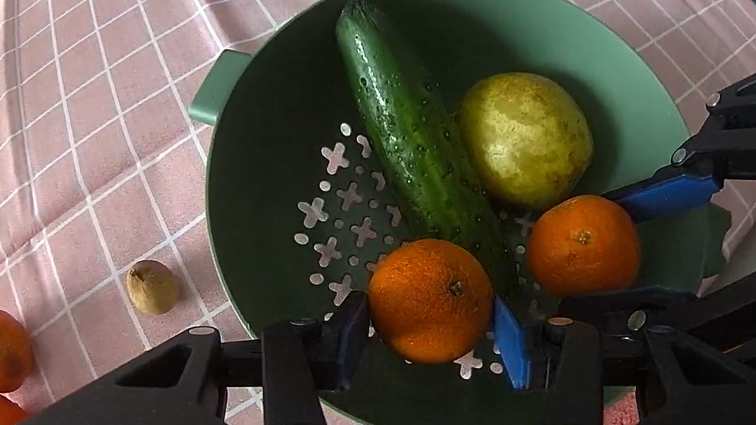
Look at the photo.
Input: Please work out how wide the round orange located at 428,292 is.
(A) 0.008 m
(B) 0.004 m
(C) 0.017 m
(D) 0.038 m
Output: (D) 0.038 m
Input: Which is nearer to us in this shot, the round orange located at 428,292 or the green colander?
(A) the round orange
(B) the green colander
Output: (A) the round orange
